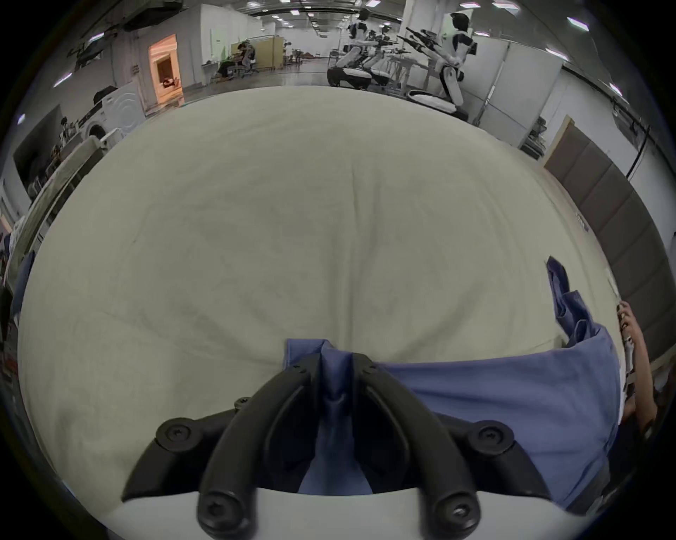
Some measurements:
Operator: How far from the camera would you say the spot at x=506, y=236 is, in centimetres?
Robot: About 17.3 centimetres from the camera.
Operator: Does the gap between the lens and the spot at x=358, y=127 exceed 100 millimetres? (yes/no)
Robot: yes
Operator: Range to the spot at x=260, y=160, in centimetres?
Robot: Roughly 18.5 centimetres.
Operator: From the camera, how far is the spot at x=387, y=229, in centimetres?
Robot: I'd say 14.9 centimetres.
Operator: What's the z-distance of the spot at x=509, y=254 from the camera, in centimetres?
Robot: Looks like 15.9 centimetres.
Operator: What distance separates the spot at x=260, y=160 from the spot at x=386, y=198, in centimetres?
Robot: roughly 14.0 centimetres
